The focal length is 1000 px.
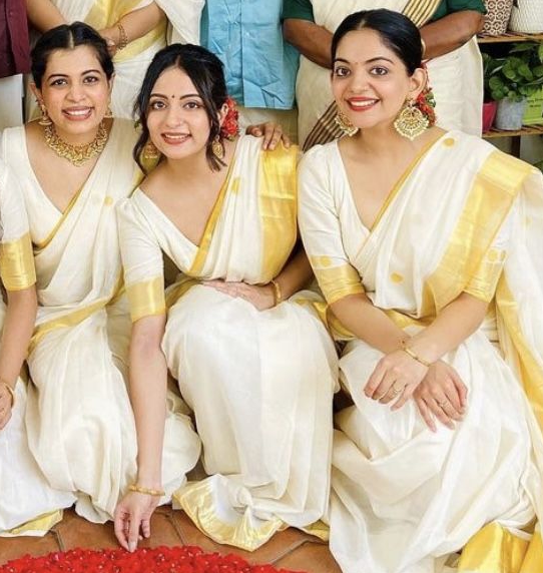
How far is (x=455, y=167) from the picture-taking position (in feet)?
7.59

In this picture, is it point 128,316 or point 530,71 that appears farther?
point 530,71

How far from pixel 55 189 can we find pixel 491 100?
5.90 ft

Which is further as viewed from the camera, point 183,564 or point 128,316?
point 128,316

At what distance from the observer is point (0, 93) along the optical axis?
284 centimetres

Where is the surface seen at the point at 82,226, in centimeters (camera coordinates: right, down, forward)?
(-48, -15, 255)

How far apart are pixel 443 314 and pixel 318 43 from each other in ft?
3.02

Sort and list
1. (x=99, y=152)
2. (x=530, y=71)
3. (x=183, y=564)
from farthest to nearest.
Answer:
(x=530, y=71)
(x=99, y=152)
(x=183, y=564)

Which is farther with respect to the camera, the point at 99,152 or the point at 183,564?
the point at 99,152

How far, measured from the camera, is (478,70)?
3.05 metres

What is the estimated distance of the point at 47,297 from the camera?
2612mm

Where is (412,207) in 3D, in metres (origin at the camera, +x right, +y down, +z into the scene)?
(0.33, -0.18, 2.33)

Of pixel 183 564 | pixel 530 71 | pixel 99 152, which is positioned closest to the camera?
pixel 183 564

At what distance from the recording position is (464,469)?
2177 millimetres

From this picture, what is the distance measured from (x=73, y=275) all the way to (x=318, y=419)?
74cm

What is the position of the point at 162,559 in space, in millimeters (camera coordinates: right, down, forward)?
(-241, 605, 2213)

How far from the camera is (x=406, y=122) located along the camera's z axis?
232 centimetres

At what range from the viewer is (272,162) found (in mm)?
2519

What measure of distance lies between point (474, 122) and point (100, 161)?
1205mm

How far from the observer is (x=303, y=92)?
2.93 m

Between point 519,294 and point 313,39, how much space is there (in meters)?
0.95

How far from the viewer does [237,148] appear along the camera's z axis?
253cm

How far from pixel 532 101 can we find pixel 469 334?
1.67 metres
